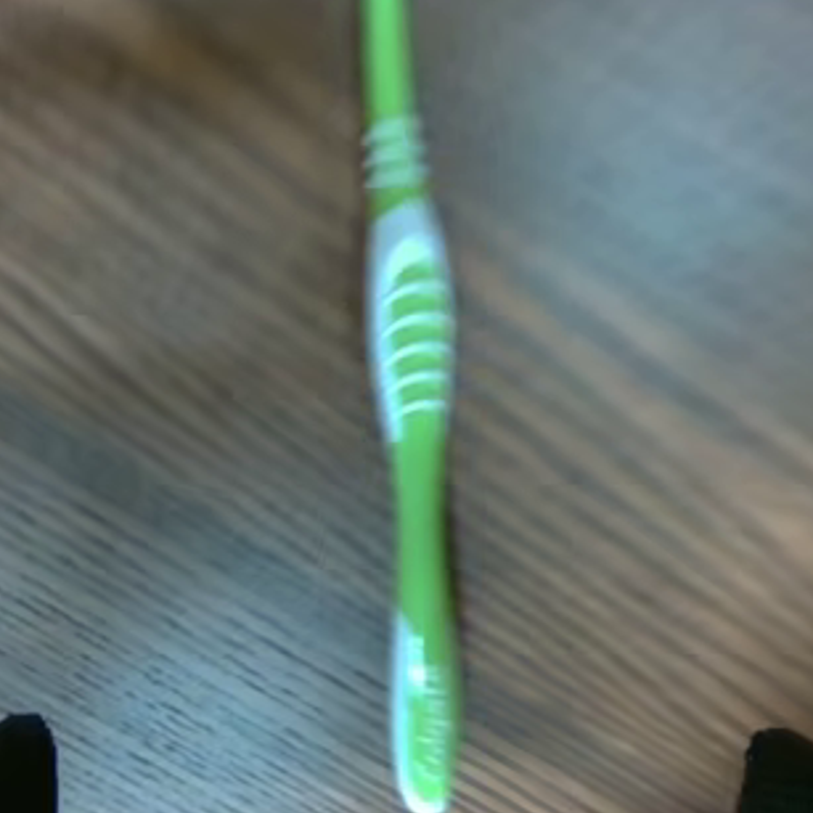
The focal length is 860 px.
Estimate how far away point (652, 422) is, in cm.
15.6
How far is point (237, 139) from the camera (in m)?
0.142
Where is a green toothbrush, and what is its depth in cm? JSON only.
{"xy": [411, 303], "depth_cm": 13.9}
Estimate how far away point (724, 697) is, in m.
0.173
